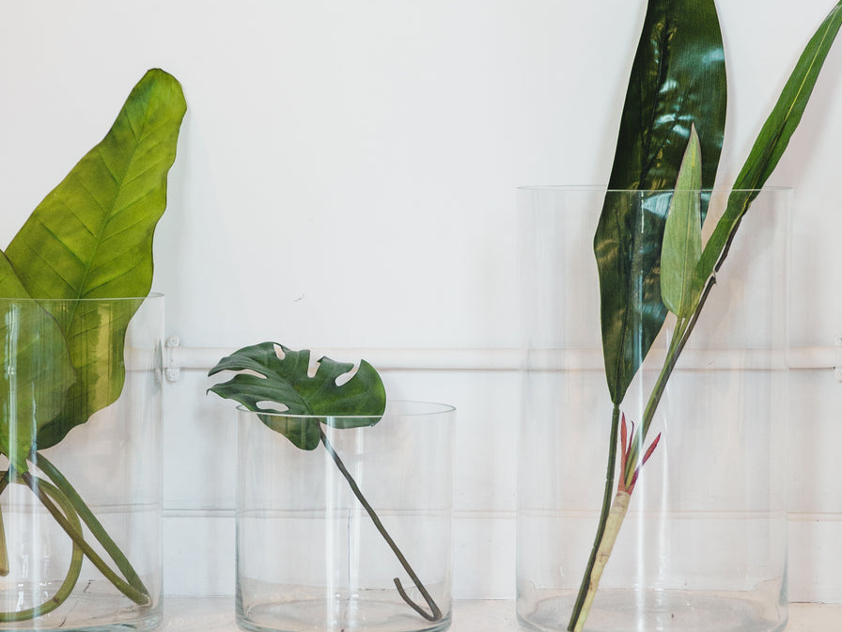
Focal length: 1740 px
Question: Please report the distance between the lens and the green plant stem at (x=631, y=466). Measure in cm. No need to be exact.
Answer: 116 centimeters.

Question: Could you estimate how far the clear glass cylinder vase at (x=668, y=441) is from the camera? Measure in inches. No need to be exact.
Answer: About 46 inches.

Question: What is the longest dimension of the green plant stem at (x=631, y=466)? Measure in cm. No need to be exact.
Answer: Roughly 28 centimeters at its longest.

